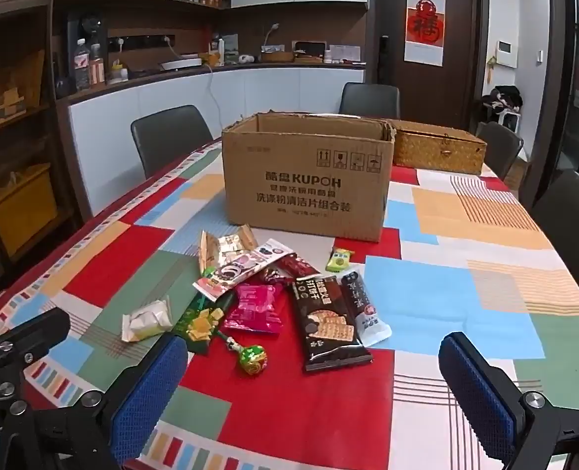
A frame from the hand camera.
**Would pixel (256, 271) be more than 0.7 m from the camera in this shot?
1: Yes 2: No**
2: No

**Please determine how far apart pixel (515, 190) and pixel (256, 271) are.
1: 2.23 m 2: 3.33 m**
1: 2.23 m

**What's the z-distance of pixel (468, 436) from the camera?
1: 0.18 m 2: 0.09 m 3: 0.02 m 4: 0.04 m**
1: 0.18 m

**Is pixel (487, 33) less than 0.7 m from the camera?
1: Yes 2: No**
2: No

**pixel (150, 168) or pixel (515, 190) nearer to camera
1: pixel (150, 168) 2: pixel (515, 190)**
1: pixel (150, 168)

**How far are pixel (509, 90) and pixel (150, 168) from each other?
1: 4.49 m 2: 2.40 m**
2: 2.40 m

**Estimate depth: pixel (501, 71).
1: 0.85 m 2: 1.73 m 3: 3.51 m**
2: 1.73 m

